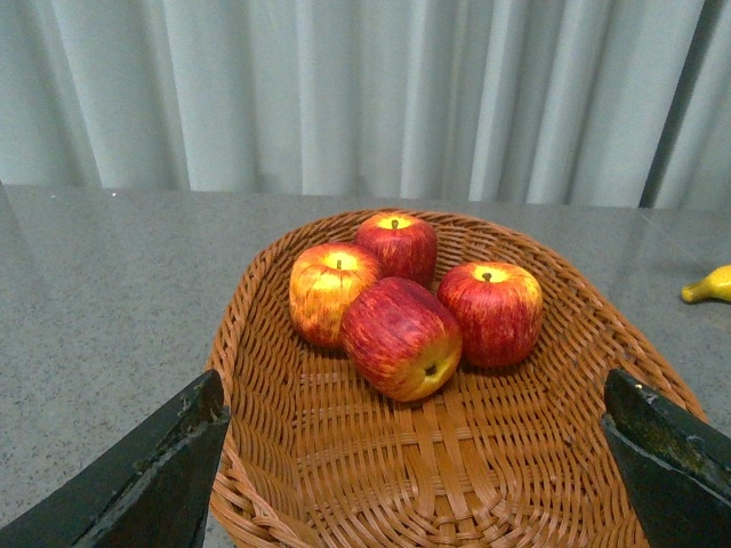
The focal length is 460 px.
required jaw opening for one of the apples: 2.9 inches
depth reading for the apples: 10.0 inches
